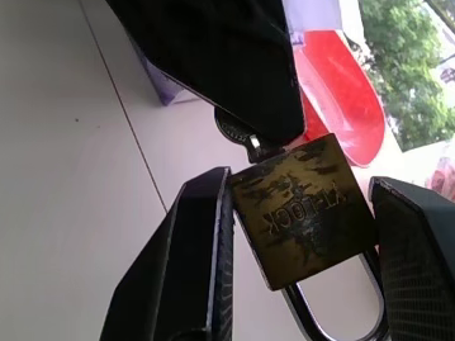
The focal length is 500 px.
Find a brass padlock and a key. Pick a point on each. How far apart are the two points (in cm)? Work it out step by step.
Brass padlock: pixel (304, 211), depth ≈ 10.0 cm
Key: pixel (235, 129), depth ≈ 10.0 cm
Gap in the image plane ≈ 2.1 cm
Depth gap = 10.0 − 10.0 = 0.0 cm
Distance = √(gap in the image plane² + depth gap²) = √(2.1² + 0.0²) = 2.1 cm
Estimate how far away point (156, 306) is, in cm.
6.4
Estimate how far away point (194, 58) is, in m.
0.09
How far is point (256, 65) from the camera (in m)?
0.09
